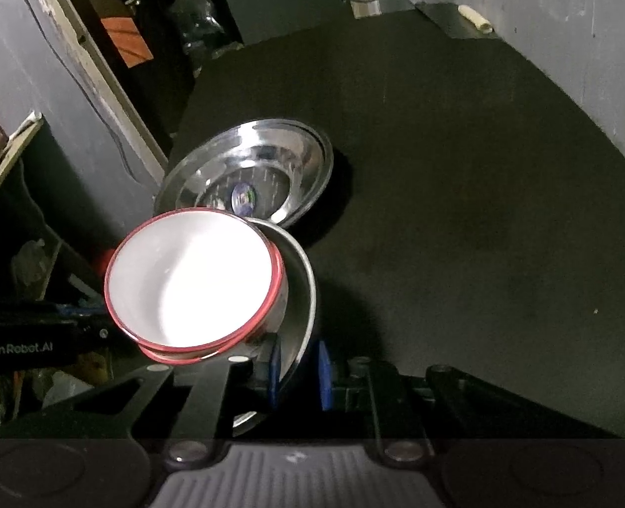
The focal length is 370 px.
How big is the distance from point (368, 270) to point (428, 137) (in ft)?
0.504

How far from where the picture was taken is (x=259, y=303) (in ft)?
0.510

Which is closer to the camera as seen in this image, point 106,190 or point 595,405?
point 595,405

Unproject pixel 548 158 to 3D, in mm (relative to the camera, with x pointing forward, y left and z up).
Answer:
(270, -210, 84)

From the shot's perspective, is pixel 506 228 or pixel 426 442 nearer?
pixel 426 442

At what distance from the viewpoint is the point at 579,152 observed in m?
0.265

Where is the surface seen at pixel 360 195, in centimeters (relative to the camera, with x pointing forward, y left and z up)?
(29.8, -3.9, 4.7)

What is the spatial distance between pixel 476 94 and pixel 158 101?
1696 millimetres

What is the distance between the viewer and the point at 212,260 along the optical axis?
17.6 centimetres

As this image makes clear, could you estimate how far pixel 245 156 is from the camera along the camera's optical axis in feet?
1.134

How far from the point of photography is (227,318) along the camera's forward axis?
15.5 centimetres

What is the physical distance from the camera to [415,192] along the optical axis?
285 mm

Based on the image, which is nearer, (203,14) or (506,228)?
(506,228)

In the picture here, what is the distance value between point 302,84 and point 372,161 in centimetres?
19.3

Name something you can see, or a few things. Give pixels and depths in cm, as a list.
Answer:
- steel plate [306, 289]: 16.3 cm
- pale handle [475, 18]: 43.6 cm
- black table [492, 208]: 25.7 cm

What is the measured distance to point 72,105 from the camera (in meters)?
0.817

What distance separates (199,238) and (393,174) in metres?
0.185

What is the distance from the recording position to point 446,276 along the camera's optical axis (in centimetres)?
23.4
